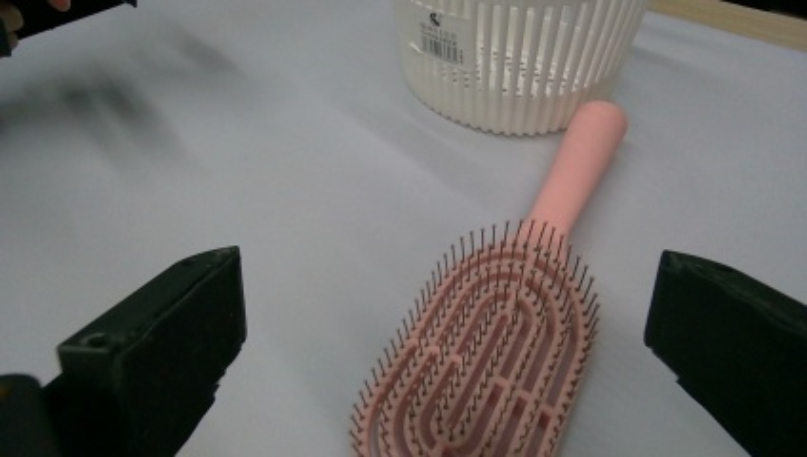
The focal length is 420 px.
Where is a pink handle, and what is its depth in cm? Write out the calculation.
Pixel: (598, 126)
Endpoints: (557, 154), (601, 177)
Span in the image = sqrt((601 - 557)**2 + (177 - 154)**2) = 50 px
Actual span ~ 2.4 cm
Distance = focal length * actual span / span in the image = 420 * 2.4 / 50 = 20.2 cm
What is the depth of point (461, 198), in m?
0.233
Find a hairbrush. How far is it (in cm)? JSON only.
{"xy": [469, 391], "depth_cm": 15.9}
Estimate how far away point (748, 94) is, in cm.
26.4
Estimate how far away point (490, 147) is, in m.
0.256
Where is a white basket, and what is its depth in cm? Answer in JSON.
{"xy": [511, 61], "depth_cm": 21.8}
